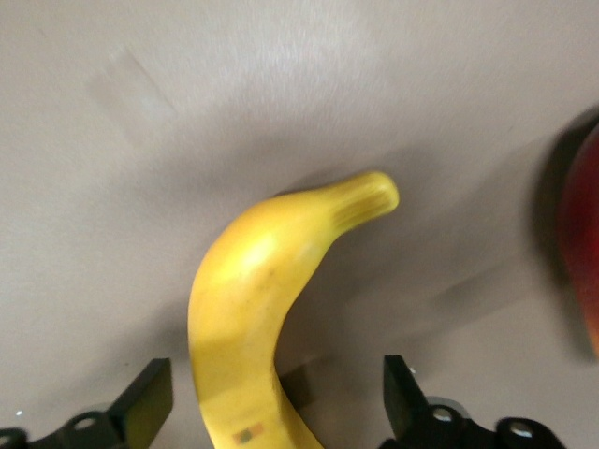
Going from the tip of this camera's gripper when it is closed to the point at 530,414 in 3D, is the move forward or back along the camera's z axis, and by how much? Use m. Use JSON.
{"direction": "forward", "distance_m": 0.020}

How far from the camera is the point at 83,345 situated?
168 millimetres

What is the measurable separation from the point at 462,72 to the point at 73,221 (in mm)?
168

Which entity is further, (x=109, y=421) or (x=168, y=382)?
(x=168, y=382)

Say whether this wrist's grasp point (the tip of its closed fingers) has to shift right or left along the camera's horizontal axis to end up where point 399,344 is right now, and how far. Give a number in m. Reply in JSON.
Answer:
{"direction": "right", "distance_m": 0.056}

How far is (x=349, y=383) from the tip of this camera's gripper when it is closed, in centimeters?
3.8

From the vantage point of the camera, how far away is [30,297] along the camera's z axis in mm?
160

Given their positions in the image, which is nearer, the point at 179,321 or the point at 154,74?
the point at 154,74

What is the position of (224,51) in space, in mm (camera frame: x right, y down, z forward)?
(-29, -66, 135)

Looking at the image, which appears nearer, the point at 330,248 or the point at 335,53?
the point at 335,53

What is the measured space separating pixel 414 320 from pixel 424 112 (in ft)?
0.30

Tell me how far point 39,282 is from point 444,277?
0.588 ft

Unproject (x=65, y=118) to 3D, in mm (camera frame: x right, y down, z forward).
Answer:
(-92, -43, 140)

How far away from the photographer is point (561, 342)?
0.567ft

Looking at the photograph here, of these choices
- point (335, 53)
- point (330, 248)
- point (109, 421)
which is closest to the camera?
point (109, 421)

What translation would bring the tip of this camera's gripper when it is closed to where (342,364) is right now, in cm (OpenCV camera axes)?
(2.9, 0.3, 0.9)

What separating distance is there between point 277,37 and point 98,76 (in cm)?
6.9

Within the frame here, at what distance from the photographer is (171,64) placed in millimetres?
135

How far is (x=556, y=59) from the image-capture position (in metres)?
0.14

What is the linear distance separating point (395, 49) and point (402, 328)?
120 mm

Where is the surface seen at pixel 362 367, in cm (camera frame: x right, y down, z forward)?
(2.9, 6.7, 17.4)

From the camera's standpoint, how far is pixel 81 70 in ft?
0.44

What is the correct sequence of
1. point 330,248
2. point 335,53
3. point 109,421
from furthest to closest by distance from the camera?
1. point 330,248
2. point 335,53
3. point 109,421

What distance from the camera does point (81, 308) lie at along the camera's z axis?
6.38 inches

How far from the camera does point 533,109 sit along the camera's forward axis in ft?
0.47

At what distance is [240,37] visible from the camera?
0.13 meters

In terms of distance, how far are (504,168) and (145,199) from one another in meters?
0.15
